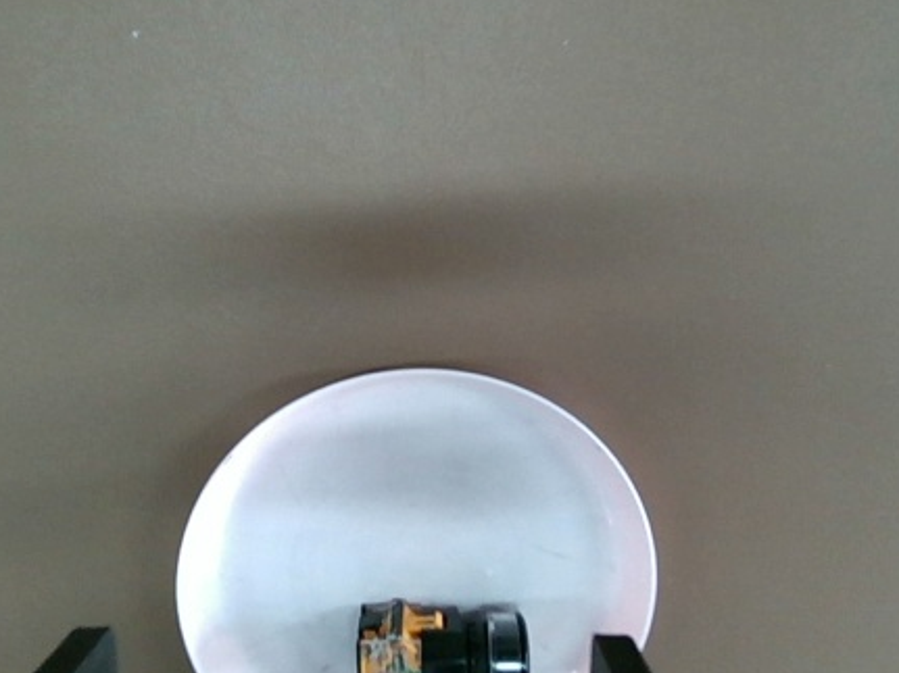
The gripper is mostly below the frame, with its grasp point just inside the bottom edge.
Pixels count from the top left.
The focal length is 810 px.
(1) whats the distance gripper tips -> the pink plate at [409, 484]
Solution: ~153 mm
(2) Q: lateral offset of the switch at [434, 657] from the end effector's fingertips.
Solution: right by 20 mm
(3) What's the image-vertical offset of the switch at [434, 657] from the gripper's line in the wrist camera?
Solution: down by 69 mm
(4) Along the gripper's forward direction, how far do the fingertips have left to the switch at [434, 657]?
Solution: ~134 mm
